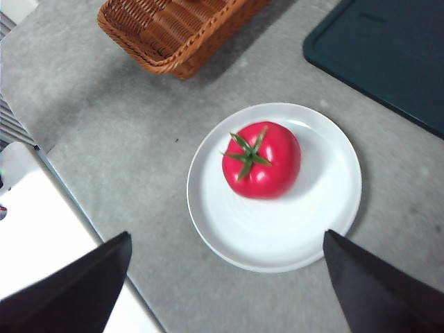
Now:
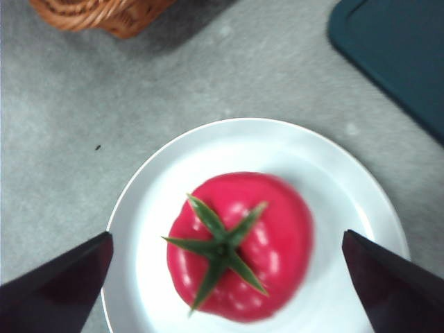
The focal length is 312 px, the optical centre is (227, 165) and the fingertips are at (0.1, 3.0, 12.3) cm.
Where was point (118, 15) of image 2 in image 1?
[184, 63]
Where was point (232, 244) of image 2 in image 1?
[254, 151]
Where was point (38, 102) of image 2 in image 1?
[140, 121]
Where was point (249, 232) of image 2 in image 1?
[261, 143]
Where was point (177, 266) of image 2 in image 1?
[229, 168]
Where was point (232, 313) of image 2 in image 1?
[258, 191]
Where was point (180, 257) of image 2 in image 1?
[229, 163]
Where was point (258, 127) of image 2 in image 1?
[268, 108]
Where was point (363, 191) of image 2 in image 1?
[332, 133]
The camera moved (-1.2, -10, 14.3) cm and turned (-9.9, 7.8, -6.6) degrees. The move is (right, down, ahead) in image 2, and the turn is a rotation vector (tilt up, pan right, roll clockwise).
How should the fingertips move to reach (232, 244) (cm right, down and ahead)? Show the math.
In image 1: (254, 151)
Lens distortion: small
With the camera's turn undone = (254, 151) rotated by (9.9, -7.8, 6.6) degrees = (216, 97)
Disparity in y = 97 - 244 = -147 px
Pixels from centre = 97 - 165 = -68 px
Depth = (focal length · move down - pixels from centre · move ahead) / disparity = (312 · (-10) - (-68) · 14.3) / (-147) = (-3120 - (-972.4)) / (-147) = -2147.6 / (-147) = 14.6 cm
Right of the camera = (x - centre x) · depth / focal length = (232 - 227) · 14.6 / 312 = 0.2 cm
Down from the camera = (y - centre y) · depth / focal length = (244 - 165) · 14.6 / 312 = 3.7 cm
From the fingertips = (right, down, depth) - fingertips = (0.2, 3.7, 14.6) - (0.1, 3.0, 12.3) = (0.1, 0.7, 2.3) cm
Would closing now pinch that exact spot? no
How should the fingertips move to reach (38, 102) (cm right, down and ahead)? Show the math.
In image 1: (140, 121)
Lens distortion: small
With the camera's turn undone = (140, 121) rotated by (9.9, -7.8, 6.6) degrees = (97, 47)
Disparity in x = 97 - 38 = 59 px
Pixels from centre = 97 - 227 = -130 px
Depth = (focal length · move right - pixels from centre · move ahead) / disparity = (312 · (-1.2) - (-130) · 14.3) / 59 = (-374.4 - (-1859)) / 59 = 1484.6 / 59 = 25.2 cm
Right of the camera = (x - centre x) · depth / focal length = (38 - 227) · 25.2 / 312 = -15.3 cm
Down from the camera = (y - centre y) · depth / focal length = (102 - 165) · 25.2 / 312 = -5.1 cm
From the fingertips = (right, down, depth) - fingertips = (-15.3, -5.1, 25.2) - (0.1, 3.0, 12.3) = (-15.4, -8.1, 12.9) cm
Would closing now pinch that exact spot? no
